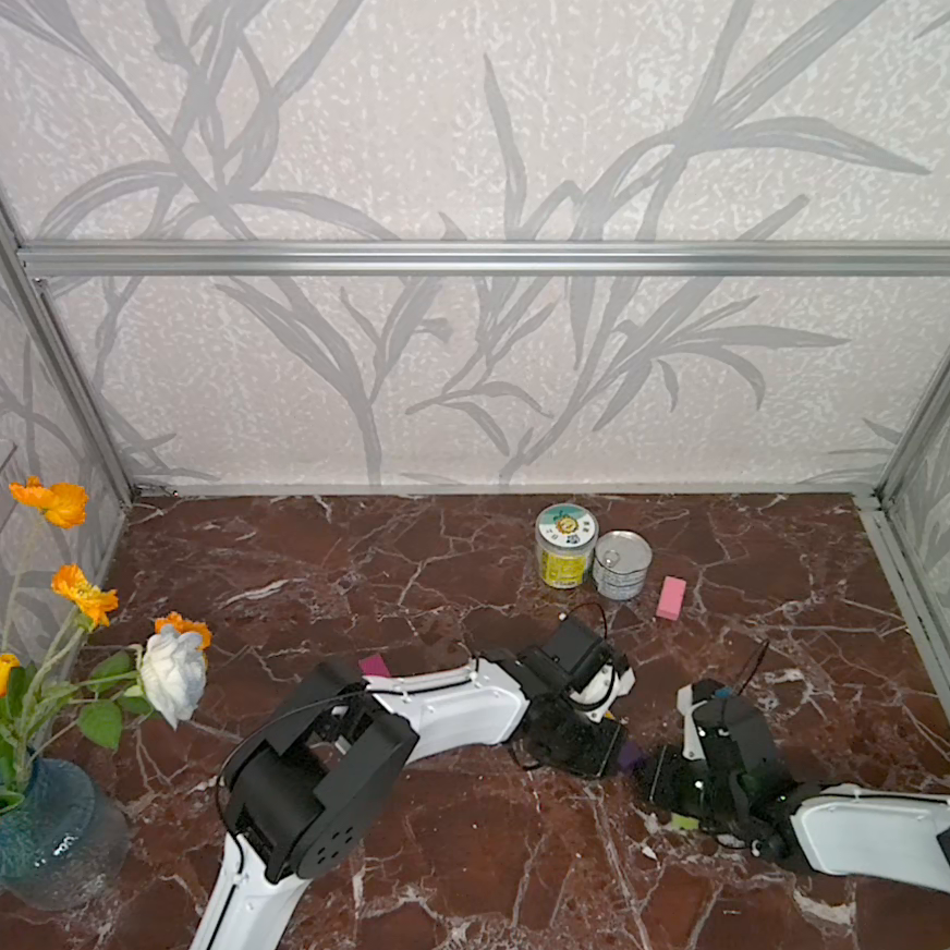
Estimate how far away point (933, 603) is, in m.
1.16
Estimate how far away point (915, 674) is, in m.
1.03
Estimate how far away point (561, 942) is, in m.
0.82
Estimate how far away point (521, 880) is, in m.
0.86
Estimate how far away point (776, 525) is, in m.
1.20
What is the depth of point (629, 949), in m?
0.82
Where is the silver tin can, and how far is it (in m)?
(622, 556), 1.079 m
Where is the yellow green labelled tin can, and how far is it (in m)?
(564, 531), 1.069 m
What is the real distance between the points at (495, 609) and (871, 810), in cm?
57.7
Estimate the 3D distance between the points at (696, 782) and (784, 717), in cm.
24.7
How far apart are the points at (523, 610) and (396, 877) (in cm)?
38.8
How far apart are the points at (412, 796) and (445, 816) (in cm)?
4.4
